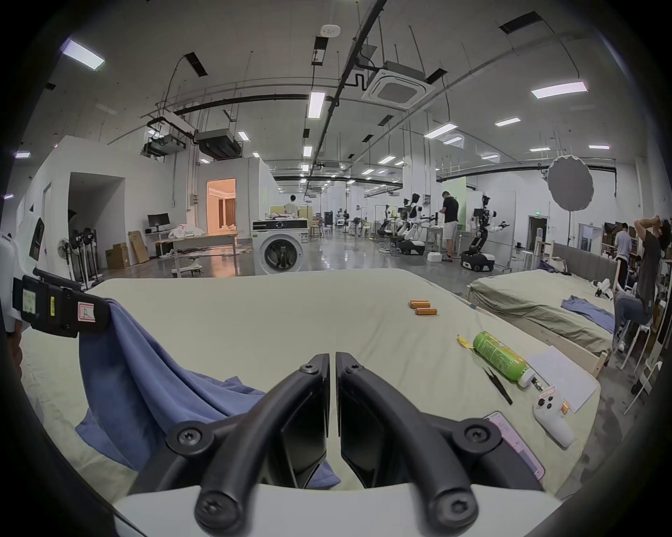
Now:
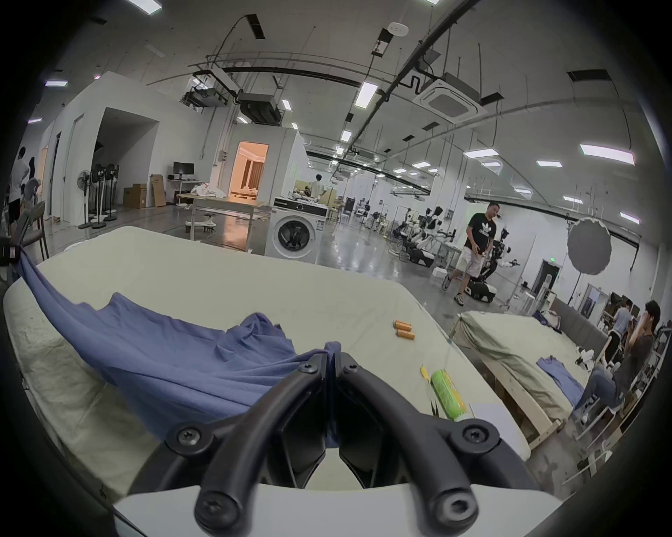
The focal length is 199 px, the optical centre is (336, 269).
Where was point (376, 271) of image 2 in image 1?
[372, 268]
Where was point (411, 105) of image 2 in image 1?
[361, 104]
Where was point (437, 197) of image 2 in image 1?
[410, 186]
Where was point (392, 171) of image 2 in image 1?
[361, 175]
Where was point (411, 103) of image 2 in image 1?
[360, 102]
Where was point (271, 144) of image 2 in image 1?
[237, 177]
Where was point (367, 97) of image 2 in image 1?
[318, 106]
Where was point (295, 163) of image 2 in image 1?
[266, 190]
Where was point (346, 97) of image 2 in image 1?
[298, 113]
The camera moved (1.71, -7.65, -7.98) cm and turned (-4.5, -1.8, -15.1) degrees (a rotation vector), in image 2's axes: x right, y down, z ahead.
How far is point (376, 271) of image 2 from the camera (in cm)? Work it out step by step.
In image 1: (372, 268)
Lens distortion: small
Without the rotation = (372, 268) rotated by (4.5, 1.8, 15.1) degrees = (380, 263)
Disparity in y = 263 − 271 = -8 px, too small to triangulate
Depth by eye ≈ 328.4 cm
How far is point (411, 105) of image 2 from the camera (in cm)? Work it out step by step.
In image 1: (361, 104)
Lens distortion: too large to triangulate
Depth by eye ≈ 512.3 cm
